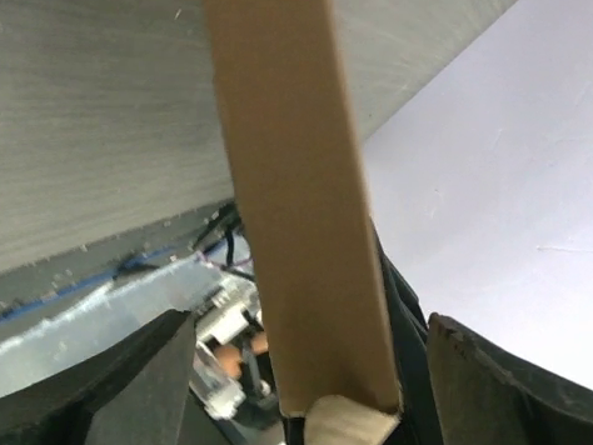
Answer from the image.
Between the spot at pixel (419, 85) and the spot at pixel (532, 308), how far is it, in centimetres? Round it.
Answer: 39 cm
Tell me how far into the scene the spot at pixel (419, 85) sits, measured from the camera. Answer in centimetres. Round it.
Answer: 70 cm
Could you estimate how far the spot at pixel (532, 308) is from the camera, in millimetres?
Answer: 754 mm
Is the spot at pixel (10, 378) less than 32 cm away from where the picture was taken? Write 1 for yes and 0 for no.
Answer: 0
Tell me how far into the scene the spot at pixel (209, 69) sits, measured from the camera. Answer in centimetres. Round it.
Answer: 24 cm
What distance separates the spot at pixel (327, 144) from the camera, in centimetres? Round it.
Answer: 12 cm
